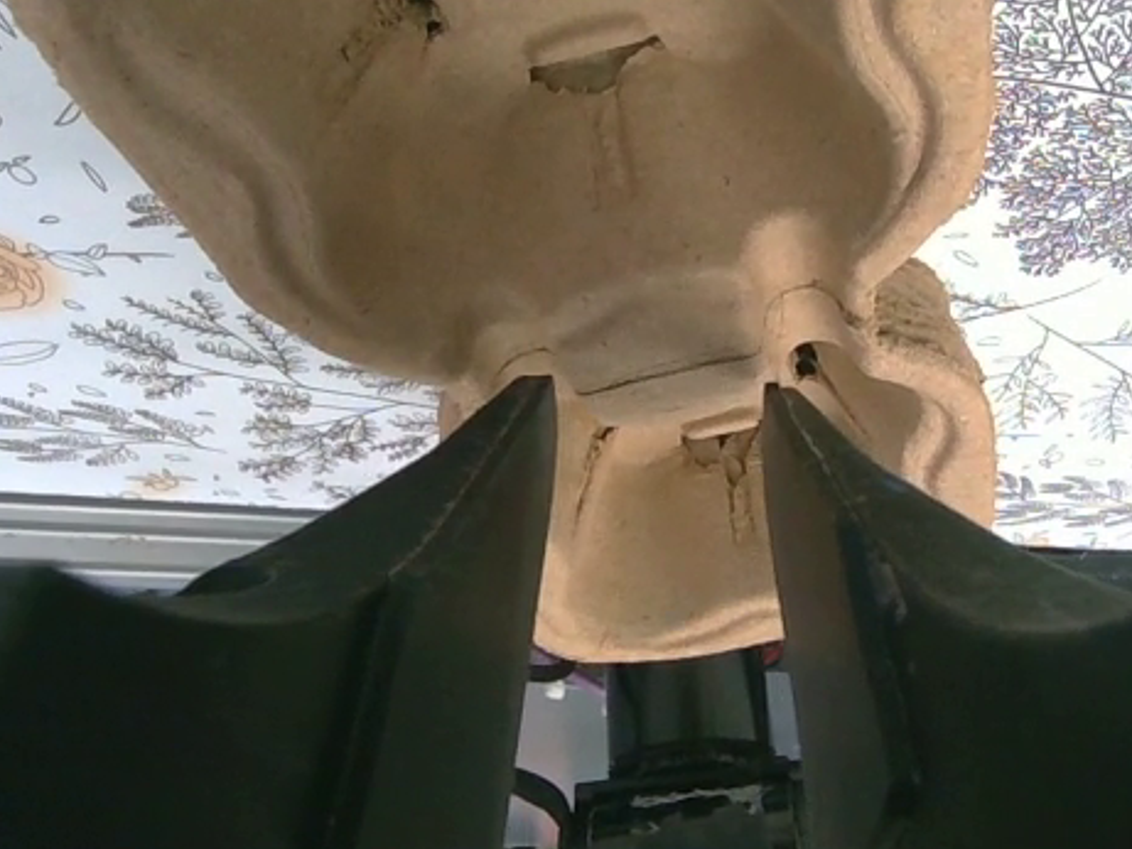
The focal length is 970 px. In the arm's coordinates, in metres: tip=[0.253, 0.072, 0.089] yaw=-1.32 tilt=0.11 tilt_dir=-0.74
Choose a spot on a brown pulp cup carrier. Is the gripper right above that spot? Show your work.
Brown pulp cup carrier: at (534, 30)
Where the gripper would land: (655, 386)
Gap right in the picture ≈ -0.015 m
Gap up in the picture ≈ 0.039 m
Picture right, in the arm's axes = (cos(yaw), sin(yaw)) = (cos(-1.32), sin(-1.32)) = (0.248, -0.969)
Picture up, in the arm's axes = (-sin(yaw), cos(yaw)) = (0.969, 0.248)
Move = gap right × picture right + gap up × picture up = -0.015 × (0.248, -0.969) + 0.039 × (0.969, 0.248) = (0.034, 0.024) m
Target = tip + move = (0.253, 0.072) + (0.034, 0.024) = (0.287, 0.096) m
Distance to move = √(0.034² + 0.024²) = 0.042 m
Lined up (within 0.02 m)? 0.042 ≥ 0.02, so no
